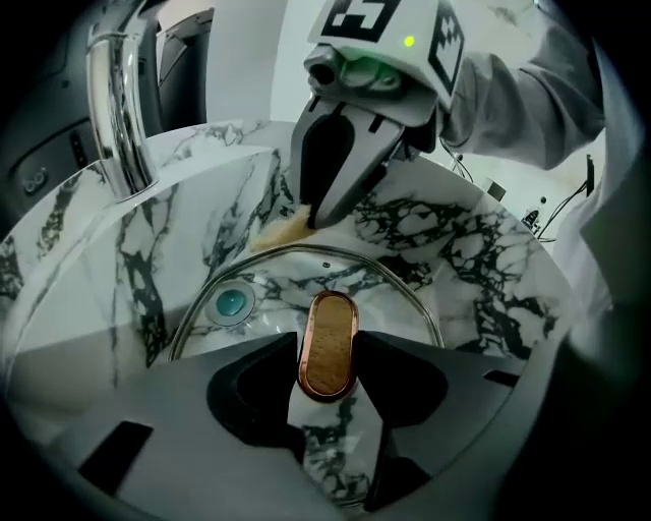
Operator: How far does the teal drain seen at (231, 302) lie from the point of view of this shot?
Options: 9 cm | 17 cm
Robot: 17 cm
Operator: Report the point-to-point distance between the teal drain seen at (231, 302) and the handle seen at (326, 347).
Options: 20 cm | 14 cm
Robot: 14 cm
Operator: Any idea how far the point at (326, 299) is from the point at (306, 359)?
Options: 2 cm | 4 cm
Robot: 4 cm
